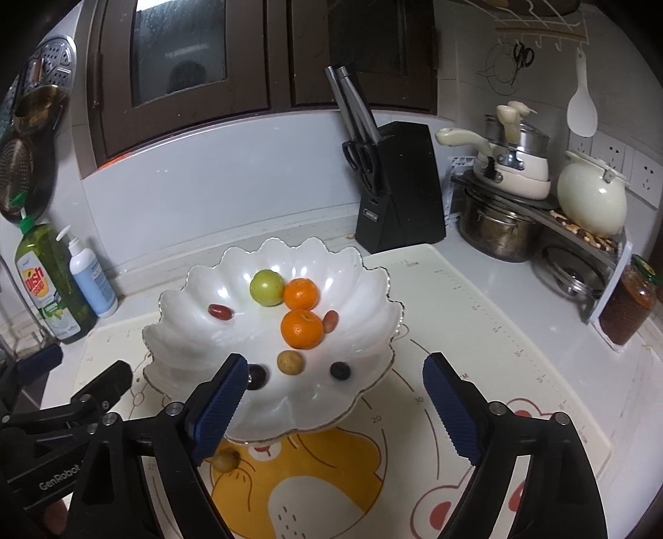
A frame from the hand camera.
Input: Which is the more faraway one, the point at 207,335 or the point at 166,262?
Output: The point at 166,262 lies farther out.
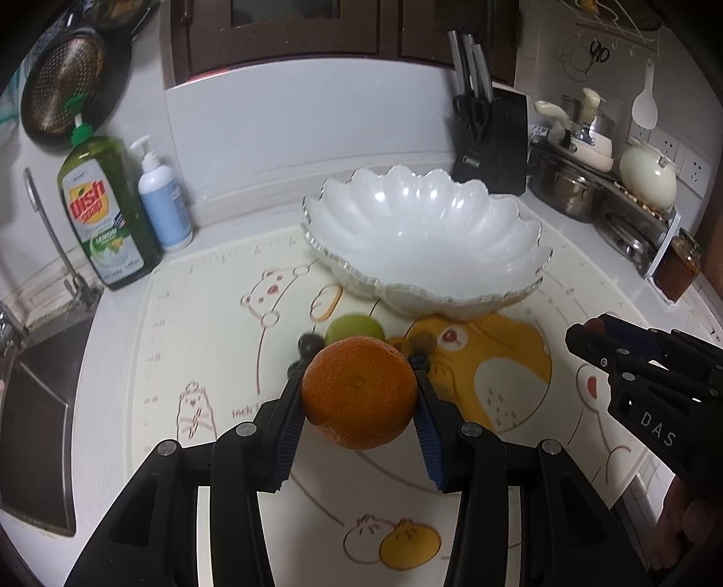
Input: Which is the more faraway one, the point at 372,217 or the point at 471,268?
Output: The point at 372,217 lies farther out.
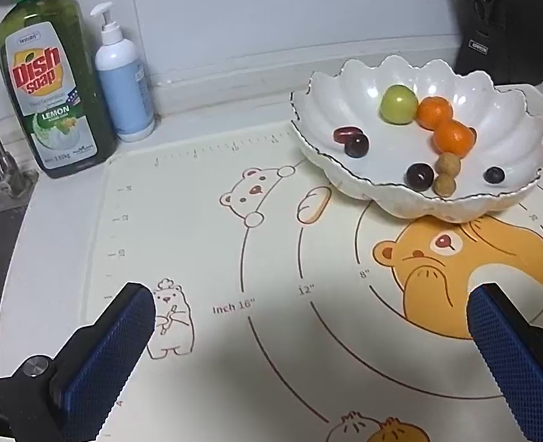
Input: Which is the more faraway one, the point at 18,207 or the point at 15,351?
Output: The point at 18,207 lies farther out.
